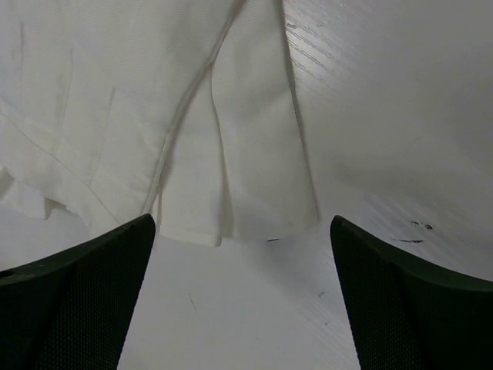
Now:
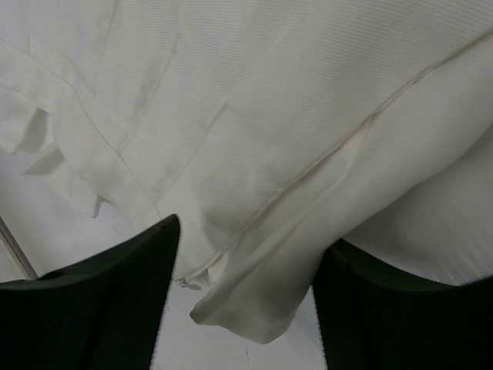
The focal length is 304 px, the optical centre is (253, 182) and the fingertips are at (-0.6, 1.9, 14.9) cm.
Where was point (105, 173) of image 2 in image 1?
[46, 175]
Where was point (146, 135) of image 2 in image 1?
[69, 132]
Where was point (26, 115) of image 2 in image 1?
out of view
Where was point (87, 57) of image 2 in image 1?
[11, 85]
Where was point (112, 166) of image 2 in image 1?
[50, 168]
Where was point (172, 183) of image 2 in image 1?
[97, 163]
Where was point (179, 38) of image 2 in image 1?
[72, 51]
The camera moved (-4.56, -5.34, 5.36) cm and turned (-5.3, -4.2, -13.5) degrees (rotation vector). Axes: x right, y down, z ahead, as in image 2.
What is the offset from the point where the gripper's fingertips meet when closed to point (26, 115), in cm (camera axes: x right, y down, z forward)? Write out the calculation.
Same point in image 1: out of view, so can't triangulate
Depth ≈ 24.5 cm
Right of the camera ≈ -18.6 cm
Down from the camera ≈ -5.5 cm
Offset = (right, down, depth) - fingertips = (-18.6, -5.5, 24.5) - (-0.6, 1.9, 14.9) = (-18.0, -7.4, 9.6) cm
Is that point where the fingertips would close? no
